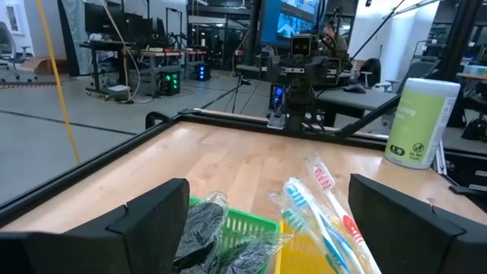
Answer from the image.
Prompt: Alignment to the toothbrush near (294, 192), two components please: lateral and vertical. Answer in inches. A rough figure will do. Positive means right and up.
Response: (2, -4)

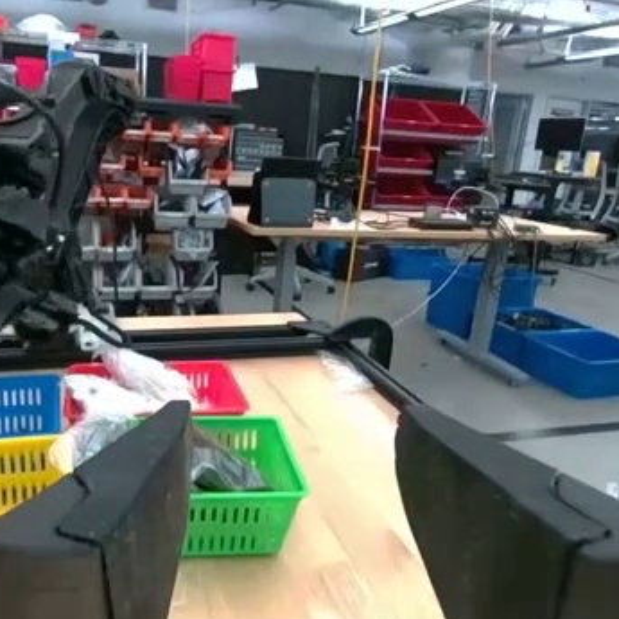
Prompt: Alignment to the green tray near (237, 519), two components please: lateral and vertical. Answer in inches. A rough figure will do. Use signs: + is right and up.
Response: (0, -8)

